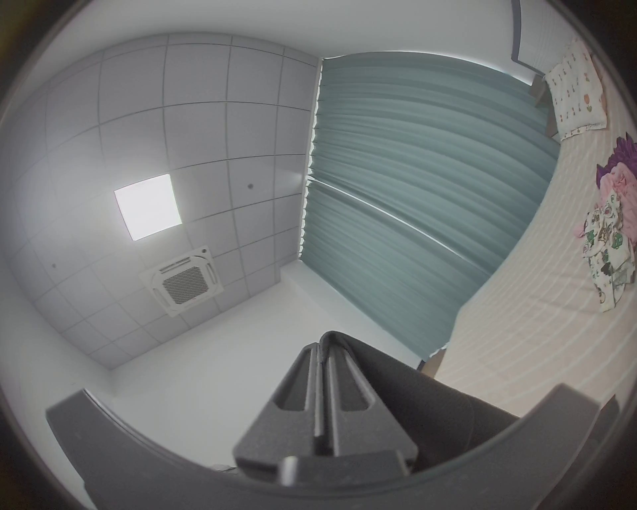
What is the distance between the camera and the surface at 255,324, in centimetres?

Depth: 266.9 cm.

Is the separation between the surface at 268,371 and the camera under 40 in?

no

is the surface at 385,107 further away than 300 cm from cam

no

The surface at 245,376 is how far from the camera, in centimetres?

Roughly 203.6 cm from the viewpoint.

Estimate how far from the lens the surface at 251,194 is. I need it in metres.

It's about 2.030 m away.

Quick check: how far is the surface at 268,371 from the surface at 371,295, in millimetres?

Roughly 1881 mm in a straight line.

